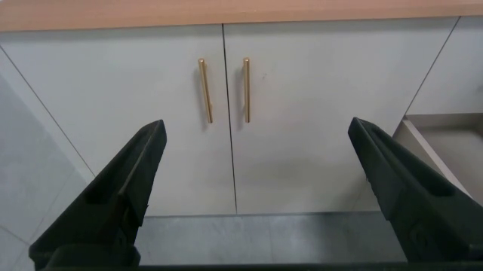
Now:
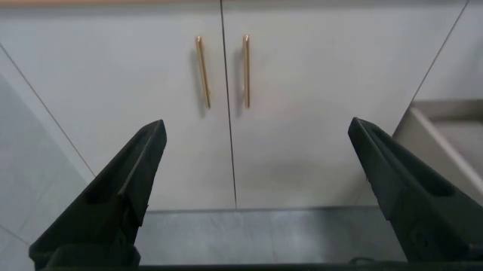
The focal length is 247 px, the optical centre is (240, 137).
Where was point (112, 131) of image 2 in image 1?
[118, 143]
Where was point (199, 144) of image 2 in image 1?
[201, 154]
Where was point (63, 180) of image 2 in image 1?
[70, 189]
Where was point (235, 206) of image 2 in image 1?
[235, 210]
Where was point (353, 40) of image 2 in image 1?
[348, 60]
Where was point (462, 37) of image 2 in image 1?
[451, 57]
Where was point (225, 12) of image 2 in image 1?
[226, 36]
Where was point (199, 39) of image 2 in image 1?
[202, 61]
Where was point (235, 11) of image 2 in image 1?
[237, 35]
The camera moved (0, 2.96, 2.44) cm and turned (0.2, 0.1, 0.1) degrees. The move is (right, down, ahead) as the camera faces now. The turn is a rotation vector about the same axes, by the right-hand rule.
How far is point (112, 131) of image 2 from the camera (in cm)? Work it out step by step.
In image 1: (118, 143)
Lens distortion: small
Without the rotation = (118, 143) rotated by (-0.2, -0.1, -0.1) degrees = (117, 144)
Shift in y = 144 − 131 = 13 px
Pixels from centre = 144 − 137 = 7 px
Depth = (focal length × move down − pixels from centre × move ahead) ÷ shift = (247 × 2.96 − 7 × 2.44) ÷ 13 = (731.12 − 17.08) ÷ 13 = 714.04 ÷ 13 = 54.9 cm
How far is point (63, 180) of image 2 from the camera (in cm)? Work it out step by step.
In image 1: (70, 189)
Lens distortion: small
Without the rotation = (70, 189) rotated by (-0.2, -0.1, -0.1) degrees = (69, 190)
Shift in y = 190 − 180 = 10 px
Pixels from centre = 190 − 137 = 53 px
Depth = (focal length × move down − pixels from centre × move ahead) ÷ shift = (247 × 2.96 − 53 × 2.44) ÷ 10 = (731.12 − 129.32) ÷ 10 = 601.8 ÷ 10 = 60.2 cm
